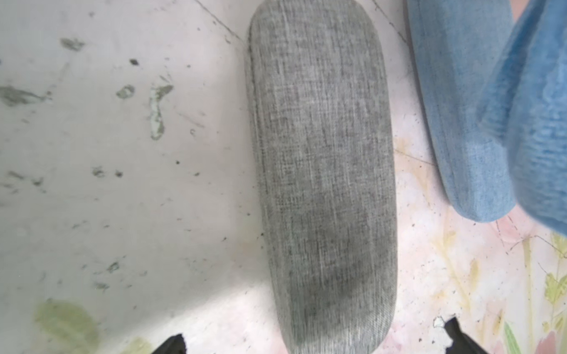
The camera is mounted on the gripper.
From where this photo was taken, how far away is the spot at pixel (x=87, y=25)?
I'd estimate 11.3 centimeters.
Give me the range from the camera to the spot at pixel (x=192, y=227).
Depth: 12.6 centimeters.
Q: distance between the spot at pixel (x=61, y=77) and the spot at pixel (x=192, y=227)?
Roughly 6.7 centimeters in a straight line.
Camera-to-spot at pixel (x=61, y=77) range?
11.1 centimeters from the camera.
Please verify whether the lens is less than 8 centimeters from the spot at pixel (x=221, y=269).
Nope.
